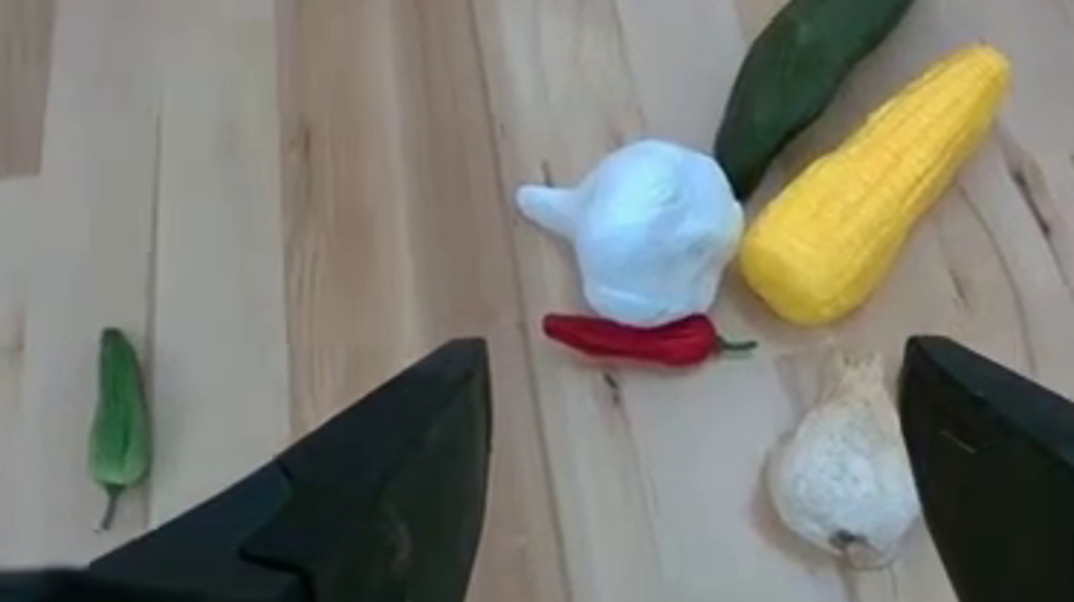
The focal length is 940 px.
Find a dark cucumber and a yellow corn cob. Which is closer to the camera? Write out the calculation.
Dark cucumber: pixel (835, 24), depth ≈ 32.0 cm
Yellow corn cob: pixel (826, 232), depth ≈ 28.1 cm
Depths: 28.1 < 32.0
Closer to the camera: yellow corn cob
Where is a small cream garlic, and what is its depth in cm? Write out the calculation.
Location: (647, 218)
Endpoints: (608, 156), (675, 319)
Size in pixels = sqrt((675 - 608)^2 + (319 - 156)^2) = 176 px
True size ≈ 5.2 cm
Depth = focal length * true size / size in pixels = 940 * 5.2 / 176 = 27.8 cm
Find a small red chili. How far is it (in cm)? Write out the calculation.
Location: (678, 345)
Endpoints: (554, 341), (725, 341)
Size in pixels = 725 - 554 = 171 px
True size ≈ 5.3 cm
Depth = focal length * true size / size in pixels = 940 * 5.3 / 171 = 29.1 cm
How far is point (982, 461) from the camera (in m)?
0.086
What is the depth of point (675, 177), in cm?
27.5
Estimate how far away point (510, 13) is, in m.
0.363
